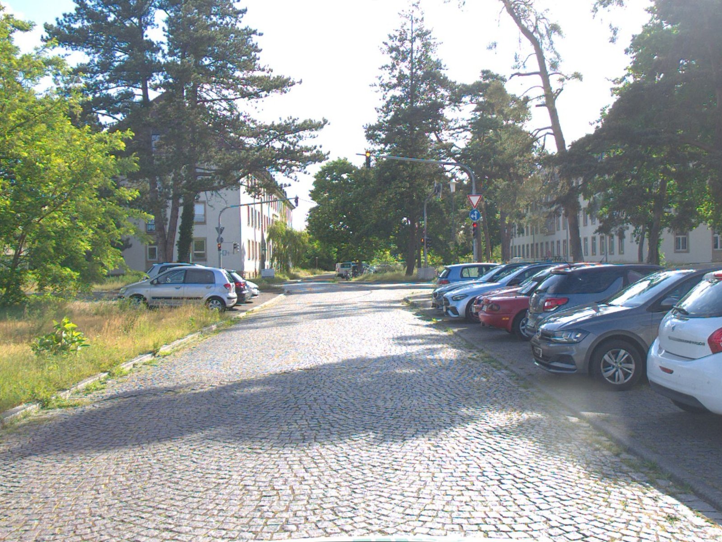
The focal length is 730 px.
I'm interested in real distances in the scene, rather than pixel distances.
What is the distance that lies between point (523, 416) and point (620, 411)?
1.11m

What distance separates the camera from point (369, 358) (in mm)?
11918

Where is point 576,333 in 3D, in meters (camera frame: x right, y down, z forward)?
(2.71, 0.74, 9.15)

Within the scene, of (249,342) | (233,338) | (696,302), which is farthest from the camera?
(233,338)

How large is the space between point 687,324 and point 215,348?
957 centimetres

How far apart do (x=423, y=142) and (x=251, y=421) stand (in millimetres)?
57895

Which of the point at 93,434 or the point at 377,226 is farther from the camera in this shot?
the point at 377,226

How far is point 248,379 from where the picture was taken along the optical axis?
10.0 metres

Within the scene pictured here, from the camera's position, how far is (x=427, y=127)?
62.7 m

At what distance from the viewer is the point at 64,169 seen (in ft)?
71.5

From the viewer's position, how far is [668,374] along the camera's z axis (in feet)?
22.6

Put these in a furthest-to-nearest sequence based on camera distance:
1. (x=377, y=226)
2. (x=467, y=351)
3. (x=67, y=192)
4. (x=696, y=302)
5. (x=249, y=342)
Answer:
(x=377, y=226) > (x=67, y=192) > (x=249, y=342) > (x=467, y=351) > (x=696, y=302)

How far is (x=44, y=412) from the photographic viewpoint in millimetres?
8271

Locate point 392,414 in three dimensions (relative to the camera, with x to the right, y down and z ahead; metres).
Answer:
(0.32, 1.39, 7.38)

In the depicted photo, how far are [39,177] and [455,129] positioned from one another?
4555cm

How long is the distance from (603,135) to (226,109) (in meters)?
26.8

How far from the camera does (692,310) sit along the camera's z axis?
22.4 ft

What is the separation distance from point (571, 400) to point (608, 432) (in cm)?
152

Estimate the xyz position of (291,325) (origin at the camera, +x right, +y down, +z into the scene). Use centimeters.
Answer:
(-178, 133, 1860)

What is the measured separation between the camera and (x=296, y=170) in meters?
45.5

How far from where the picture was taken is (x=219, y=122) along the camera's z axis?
42401 millimetres

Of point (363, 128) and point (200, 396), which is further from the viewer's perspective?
point (363, 128)

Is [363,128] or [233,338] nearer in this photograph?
[233,338]
